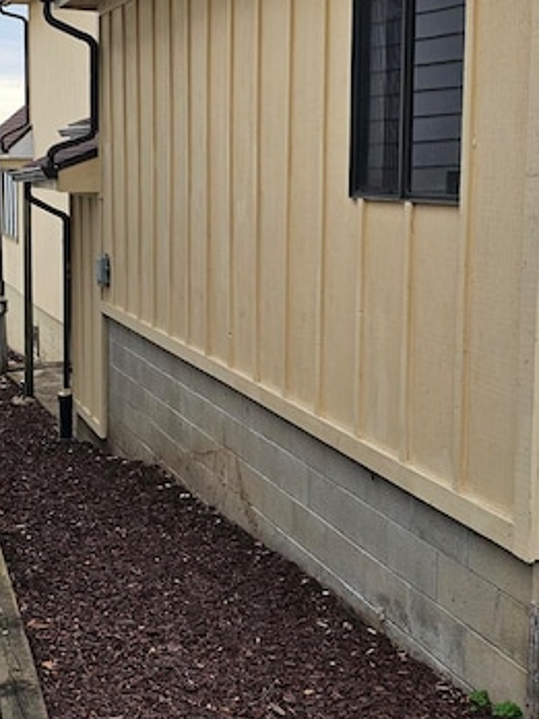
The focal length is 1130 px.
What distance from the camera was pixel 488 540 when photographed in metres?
4.32

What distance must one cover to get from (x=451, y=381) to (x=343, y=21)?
2057 mm

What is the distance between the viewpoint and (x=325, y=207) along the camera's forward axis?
5.84 m

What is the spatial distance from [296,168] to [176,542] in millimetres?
2551

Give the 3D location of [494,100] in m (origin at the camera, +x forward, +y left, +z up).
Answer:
(4.14, -0.82, 0.95)

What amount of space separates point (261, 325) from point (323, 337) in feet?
3.34

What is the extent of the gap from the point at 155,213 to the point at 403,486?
4.88 metres

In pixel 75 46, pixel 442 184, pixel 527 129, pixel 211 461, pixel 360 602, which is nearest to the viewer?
pixel 527 129

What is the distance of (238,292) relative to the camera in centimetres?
724

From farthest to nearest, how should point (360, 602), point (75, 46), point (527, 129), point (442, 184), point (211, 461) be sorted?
point (75, 46), point (211, 461), point (360, 602), point (442, 184), point (527, 129)

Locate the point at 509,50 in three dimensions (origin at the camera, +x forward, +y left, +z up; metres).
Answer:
(4.05, -0.86, 1.11)

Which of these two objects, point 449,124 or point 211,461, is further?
point 211,461

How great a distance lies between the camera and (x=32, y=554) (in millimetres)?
7081

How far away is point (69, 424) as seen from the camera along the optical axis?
1287 cm

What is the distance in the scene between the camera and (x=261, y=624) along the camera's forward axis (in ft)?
18.6

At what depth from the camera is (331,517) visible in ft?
19.3

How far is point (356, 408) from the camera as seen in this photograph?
5468 mm

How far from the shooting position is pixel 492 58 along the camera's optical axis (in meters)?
4.16

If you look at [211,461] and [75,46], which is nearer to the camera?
[211,461]

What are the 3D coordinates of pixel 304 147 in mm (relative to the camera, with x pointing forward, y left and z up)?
(6074, -189, 1139)

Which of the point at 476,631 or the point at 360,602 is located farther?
the point at 360,602

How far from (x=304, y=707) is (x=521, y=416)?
158 cm

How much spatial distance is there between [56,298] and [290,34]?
38.6 ft
